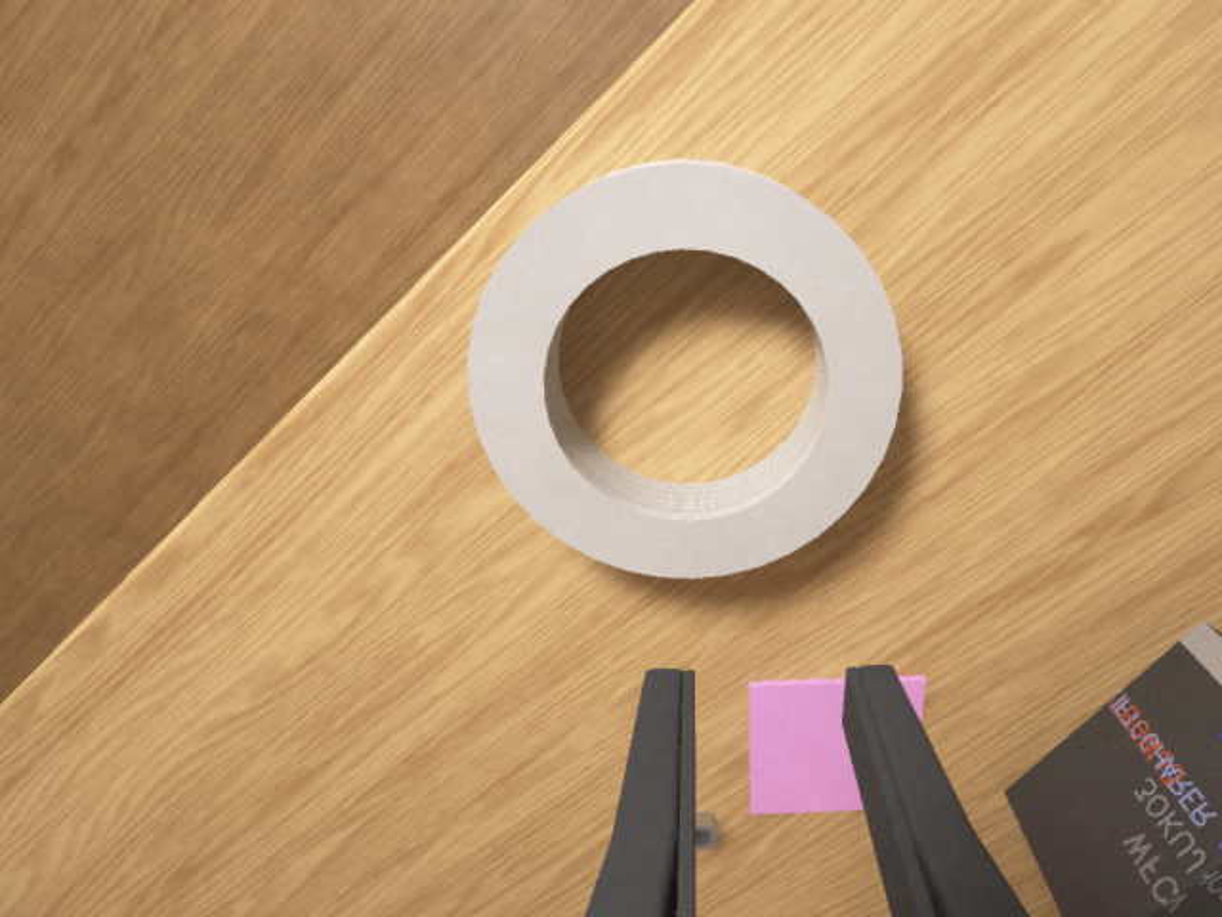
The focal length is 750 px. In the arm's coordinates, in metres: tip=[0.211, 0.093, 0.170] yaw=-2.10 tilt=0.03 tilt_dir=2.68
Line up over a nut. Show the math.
Nut: at (709, 831)
Spot straight below the gripper: (729, 397)
Error right in the image: about -0.006 m
Error up in the image: about -0.175 m
Image right, in the arm's axes = (cos(yaw), sin(yaw)) = (cos(-2.10), sin(-2.10)) = (-0.505, -0.863)
Image up, in the arm's axes = (-sin(yaw), cos(yaw)) = (0.863, -0.505)
Move = error right * image right + error up * image up = -0.006 * (-0.505, -0.863) + (-0.175) * (0.863, -0.505) = (-0.148, 0.094) m
New position = tip + move = (0.211, 0.093) + (-0.148, 0.094) = (0.063, 0.187) m
Length of the move = sqrt((-0.148)^2 + 0.094^2) = 0.175 m
Already lined up (within 0.02 m)? 0.175 >= 0.02, so no
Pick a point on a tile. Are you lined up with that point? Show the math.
Tile: at (804, 746)
Spot straight below the gripper: (729, 397)
Error right in the image: about 0.029 m
Error up in the image: about -0.137 m
Image right, in the arm's axes = (cos(yaw), sin(yaw)) = (cos(-2.10), sin(-2.10)) = (-0.505, -0.863)
Image up, in the arm's axes = (-sin(yaw), cos(yaw)) = (0.863, -0.505)
Move = error right * image right + error up * image up = 0.029 * (-0.505, -0.863) + (-0.137) * (0.863, -0.505) = (-0.133, 0.044) m
New position = tip + move = (0.211, 0.093) + (-0.133, 0.044) = (0.078, 0.137) m
Length of the move = sqrt((-0.133)^2 + 0.044^2) = 0.140 m
Lined up (within 0.02 m)? 0.140 >= 0.02, so no
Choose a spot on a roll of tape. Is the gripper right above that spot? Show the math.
Roll of tape: at (632, 501)
Spot straight below the gripper: (729, 397)
Error right in the image: about -0.029 m
Error up in the image: about -0.025 m
Image right, in the arm's axes = (cos(yaw), sin(yaw)) = (cos(-2.10), sin(-2.10)) = (-0.505, -0.863)
Image up, in the arm's axes = (-sin(yaw), cos(yaw)) = (0.863, -0.505)
Move = error right * image right + error up * image up = -0.029 * (-0.505, -0.863) + (-0.025) * (0.863, -0.505) = (-0.007, 0.038) m
New position = tip + move = (0.211, 0.093) + (-0.007, 0.038) = (0.204, 0.131) m
Length of the move = sqrt((-0.007)^2 + 0.038^2) = 0.039 m
Lined up (within 0.02 m)? 0.039 >= 0.02, so no
